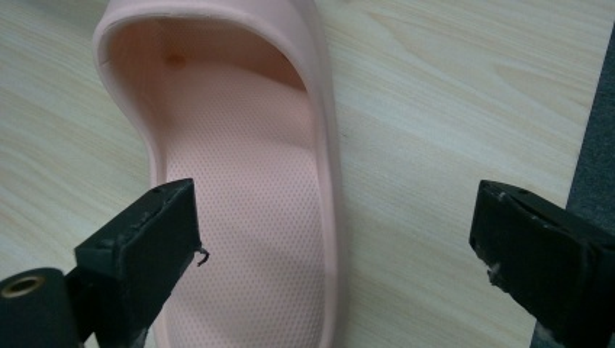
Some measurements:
What is the depth value of the footbed at (248, 234)? (in inches) Reply in plain English.
5.8 in, roughly.

Distance from camera: which is greater, the surface at (97, 106) or the surface at (282, 263)? Reply in plain English.
It would be the surface at (97, 106).

Estimate the real-world distance between the surface at (392, 321) and the footbed at (248, 234). (in inches) Reply in plain English.
roughly 3.2 in

